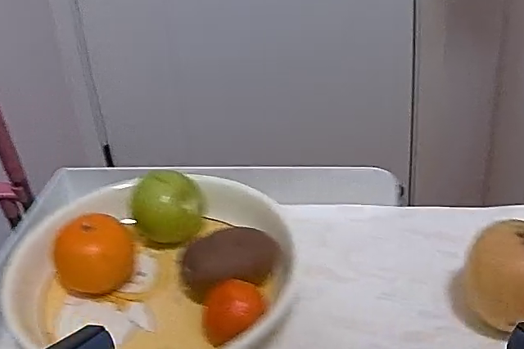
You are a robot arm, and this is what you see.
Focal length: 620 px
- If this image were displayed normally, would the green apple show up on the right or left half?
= left
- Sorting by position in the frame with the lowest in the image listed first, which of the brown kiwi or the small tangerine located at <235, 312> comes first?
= the small tangerine
